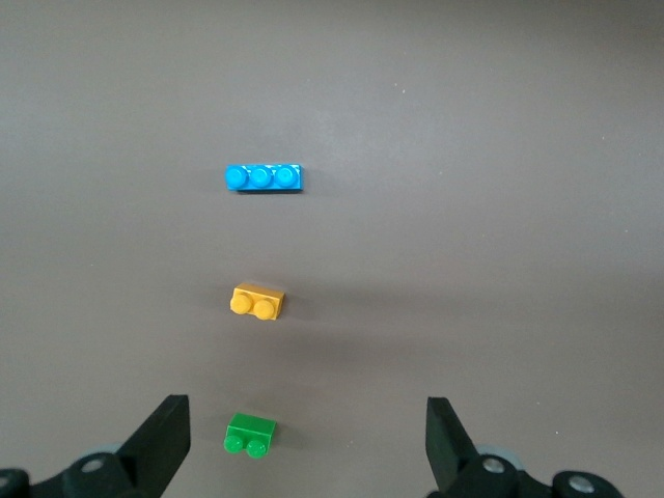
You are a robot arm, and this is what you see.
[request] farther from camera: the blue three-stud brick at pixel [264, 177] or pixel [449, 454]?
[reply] the blue three-stud brick at pixel [264, 177]
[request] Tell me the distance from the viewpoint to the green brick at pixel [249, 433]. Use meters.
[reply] 0.56 meters
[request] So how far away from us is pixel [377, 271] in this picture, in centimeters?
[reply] 57 centimeters
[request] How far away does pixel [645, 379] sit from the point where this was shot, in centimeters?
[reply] 57 centimeters
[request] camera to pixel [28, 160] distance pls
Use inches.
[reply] 22 inches
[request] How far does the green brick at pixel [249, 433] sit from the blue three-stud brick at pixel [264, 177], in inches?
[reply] 14 inches
